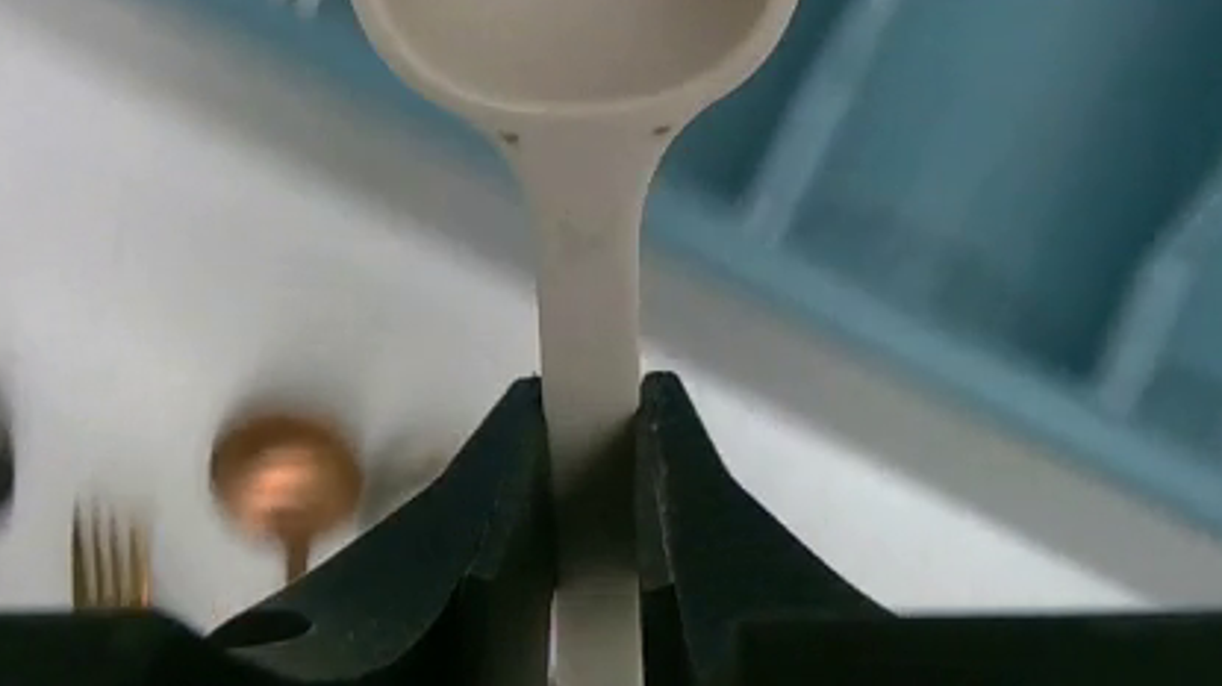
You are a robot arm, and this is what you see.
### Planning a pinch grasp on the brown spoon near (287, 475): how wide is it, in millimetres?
44 mm

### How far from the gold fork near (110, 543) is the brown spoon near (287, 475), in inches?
2.6 in

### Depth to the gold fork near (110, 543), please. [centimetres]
37.5 cm

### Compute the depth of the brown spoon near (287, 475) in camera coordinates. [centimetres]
36.4 cm

